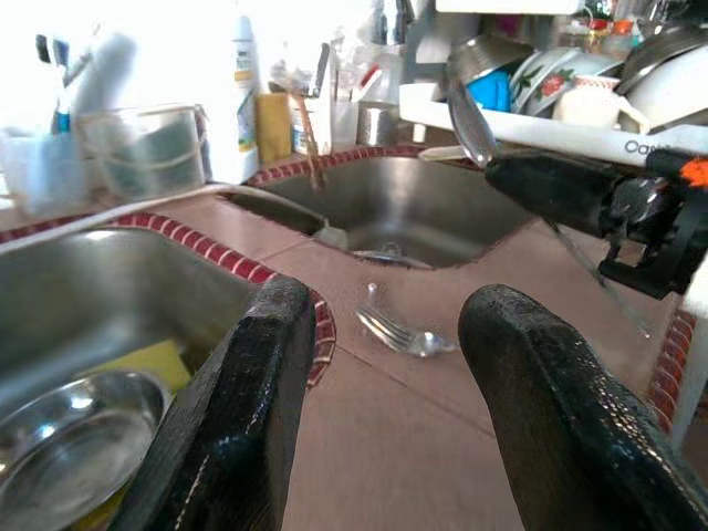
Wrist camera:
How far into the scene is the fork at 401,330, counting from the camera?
11.6 in.
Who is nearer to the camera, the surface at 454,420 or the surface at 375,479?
The surface at 375,479.
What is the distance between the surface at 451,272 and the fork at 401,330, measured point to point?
3.9 in.
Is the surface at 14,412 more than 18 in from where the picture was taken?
No.
